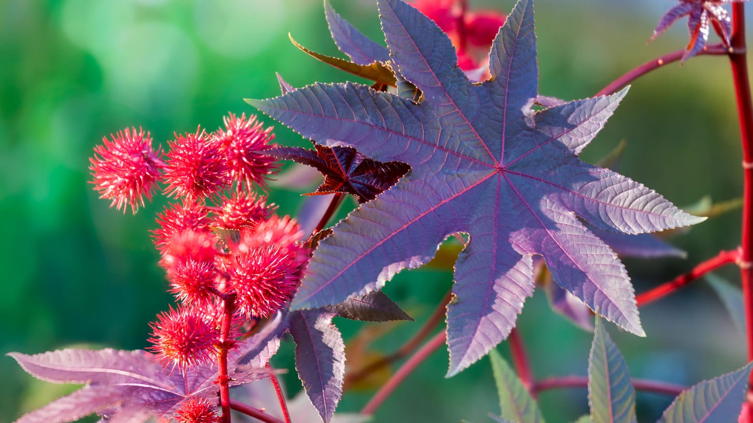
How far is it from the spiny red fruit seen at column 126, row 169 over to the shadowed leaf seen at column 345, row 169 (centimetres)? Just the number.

8.0

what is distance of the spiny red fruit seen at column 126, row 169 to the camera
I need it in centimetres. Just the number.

23.1

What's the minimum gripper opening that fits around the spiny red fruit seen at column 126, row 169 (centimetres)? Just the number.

2.7

